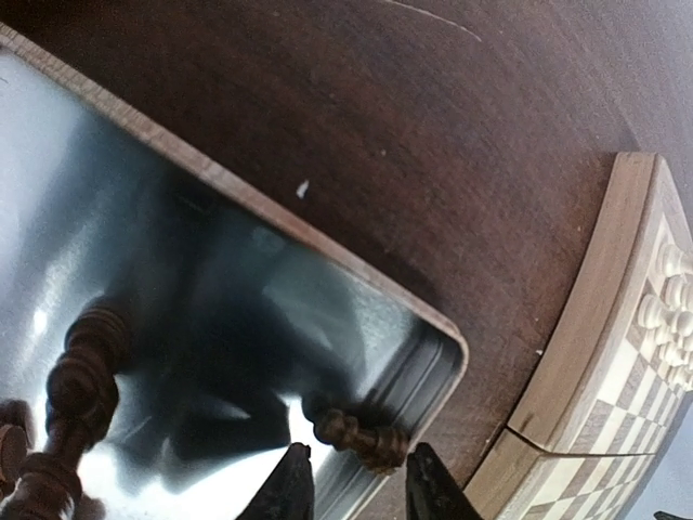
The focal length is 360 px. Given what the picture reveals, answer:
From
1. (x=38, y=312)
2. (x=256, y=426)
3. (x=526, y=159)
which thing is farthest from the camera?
(x=526, y=159)

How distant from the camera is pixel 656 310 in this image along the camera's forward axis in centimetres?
12.5

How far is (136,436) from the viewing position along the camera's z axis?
0.261 ft

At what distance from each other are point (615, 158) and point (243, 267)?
0.569 ft

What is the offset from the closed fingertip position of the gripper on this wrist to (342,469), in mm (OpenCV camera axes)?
(-6, 11, 13)

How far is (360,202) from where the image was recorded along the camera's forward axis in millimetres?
93

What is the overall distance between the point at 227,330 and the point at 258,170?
3.9 centimetres

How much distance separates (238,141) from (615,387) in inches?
7.24

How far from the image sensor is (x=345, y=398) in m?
0.102

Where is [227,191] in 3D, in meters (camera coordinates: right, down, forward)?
(-0.028, -0.017, 0.075)

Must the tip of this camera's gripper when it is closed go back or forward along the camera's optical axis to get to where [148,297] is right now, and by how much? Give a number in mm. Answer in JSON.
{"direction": "back", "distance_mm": 19}

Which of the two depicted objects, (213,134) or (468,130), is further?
(468,130)

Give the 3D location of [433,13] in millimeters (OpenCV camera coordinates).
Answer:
(23, -77, 89)

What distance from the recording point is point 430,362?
109 mm

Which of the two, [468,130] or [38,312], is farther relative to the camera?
[468,130]

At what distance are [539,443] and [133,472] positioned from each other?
14.7 centimetres

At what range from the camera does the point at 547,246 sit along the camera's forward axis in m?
0.129

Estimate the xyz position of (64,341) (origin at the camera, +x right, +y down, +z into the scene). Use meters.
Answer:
(-0.070, 0.017, 0.067)

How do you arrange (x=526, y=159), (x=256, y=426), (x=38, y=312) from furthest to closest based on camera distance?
(x=526, y=159) → (x=256, y=426) → (x=38, y=312)

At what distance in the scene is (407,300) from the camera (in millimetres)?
98

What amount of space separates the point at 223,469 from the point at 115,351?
48mm

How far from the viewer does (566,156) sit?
12.5cm

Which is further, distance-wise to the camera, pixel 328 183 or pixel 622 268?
pixel 622 268

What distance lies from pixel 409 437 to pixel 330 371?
36 mm

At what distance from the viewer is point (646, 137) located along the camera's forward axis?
0.514ft

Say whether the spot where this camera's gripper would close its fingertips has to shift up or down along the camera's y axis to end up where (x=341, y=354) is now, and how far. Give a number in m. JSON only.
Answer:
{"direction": "up", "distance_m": 0.030}

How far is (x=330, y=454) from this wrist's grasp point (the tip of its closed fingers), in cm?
1.5
